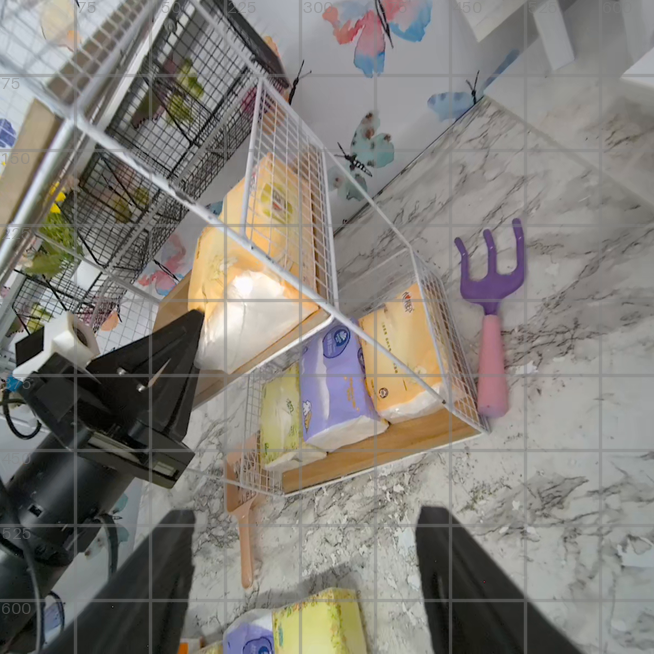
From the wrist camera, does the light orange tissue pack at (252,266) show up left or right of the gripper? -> Left
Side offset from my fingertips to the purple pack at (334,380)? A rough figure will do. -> 0.04 metres right
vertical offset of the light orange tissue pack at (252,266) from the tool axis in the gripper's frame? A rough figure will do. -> 0.02 metres up
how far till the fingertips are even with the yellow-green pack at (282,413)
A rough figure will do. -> 0.34 metres
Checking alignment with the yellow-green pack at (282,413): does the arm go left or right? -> Left
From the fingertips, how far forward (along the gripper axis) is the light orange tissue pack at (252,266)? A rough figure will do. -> 0.14 metres
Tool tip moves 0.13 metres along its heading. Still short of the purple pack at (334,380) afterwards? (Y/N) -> Y
